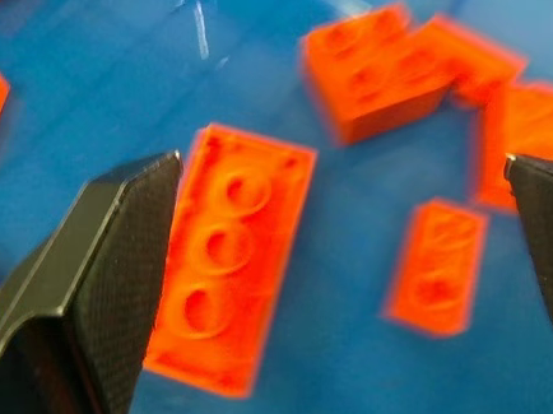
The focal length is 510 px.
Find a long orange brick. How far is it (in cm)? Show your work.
Pixel: (227, 254)
Opposite edges: (188, 384), (258, 136)
Size in the image = √((258 − 188)² + (384 − 136)²) = 258 px
Actual size ≈ 7.1 cm
Depth = focal length × actual size ÷ size in the image = 510 × 7.1 ÷ 258 = 14.0 cm
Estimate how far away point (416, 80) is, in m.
0.156
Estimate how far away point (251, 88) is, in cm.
17.5
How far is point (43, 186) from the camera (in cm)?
15.4
